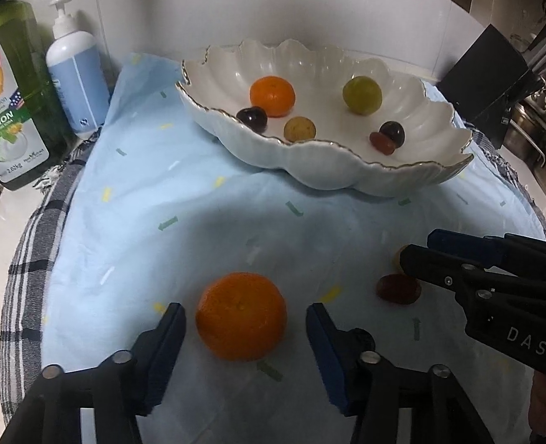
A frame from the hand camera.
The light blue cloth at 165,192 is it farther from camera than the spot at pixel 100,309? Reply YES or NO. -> YES
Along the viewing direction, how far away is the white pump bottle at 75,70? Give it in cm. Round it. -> 17 centimetres
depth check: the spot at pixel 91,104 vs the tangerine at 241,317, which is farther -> The spot at pixel 91,104
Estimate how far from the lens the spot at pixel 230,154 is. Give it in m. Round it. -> 0.22 metres
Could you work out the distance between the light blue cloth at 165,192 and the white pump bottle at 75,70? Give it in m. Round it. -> 0.18 metres
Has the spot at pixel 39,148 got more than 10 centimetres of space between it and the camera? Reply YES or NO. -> YES
